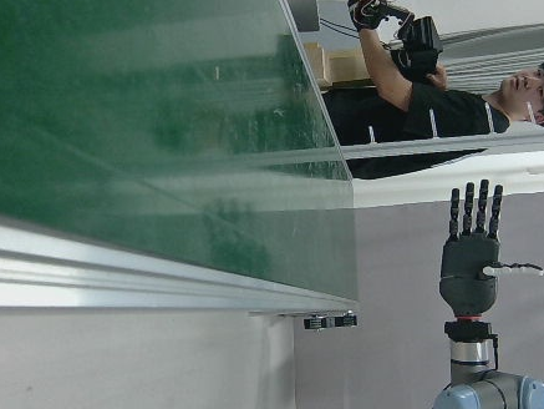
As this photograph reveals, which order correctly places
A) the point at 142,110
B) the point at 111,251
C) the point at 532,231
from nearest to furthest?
the point at 111,251
the point at 142,110
the point at 532,231

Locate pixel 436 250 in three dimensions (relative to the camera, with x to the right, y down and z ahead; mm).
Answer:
(438, 121, 1504)

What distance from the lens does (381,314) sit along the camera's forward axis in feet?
4.926

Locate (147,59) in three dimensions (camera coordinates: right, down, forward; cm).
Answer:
(-4.6, -5.4, 21.7)

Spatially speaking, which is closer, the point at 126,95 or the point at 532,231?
the point at 126,95

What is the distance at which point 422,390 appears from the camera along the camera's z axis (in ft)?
4.711

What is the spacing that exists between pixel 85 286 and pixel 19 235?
34 mm

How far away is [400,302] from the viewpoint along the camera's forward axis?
1.497 meters

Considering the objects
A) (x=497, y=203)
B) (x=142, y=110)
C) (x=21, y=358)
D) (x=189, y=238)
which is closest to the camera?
(x=142, y=110)

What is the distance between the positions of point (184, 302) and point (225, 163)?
0.092m

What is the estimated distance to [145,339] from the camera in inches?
26.41

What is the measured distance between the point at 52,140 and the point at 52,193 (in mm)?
14

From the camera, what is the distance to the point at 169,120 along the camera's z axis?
0.236 meters

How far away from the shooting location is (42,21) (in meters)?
0.154

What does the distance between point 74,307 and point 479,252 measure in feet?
3.428

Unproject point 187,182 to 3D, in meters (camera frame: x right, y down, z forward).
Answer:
(-0.037, -0.009, 0.253)

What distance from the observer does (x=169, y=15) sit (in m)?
0.242

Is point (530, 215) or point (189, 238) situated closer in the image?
point (189, 238)

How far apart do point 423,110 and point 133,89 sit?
5.319 ft

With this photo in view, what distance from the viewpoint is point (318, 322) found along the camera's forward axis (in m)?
1.192

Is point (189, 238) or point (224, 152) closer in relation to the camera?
point (189, 238)

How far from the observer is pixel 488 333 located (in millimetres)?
1051

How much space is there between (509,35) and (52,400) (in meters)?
2.535
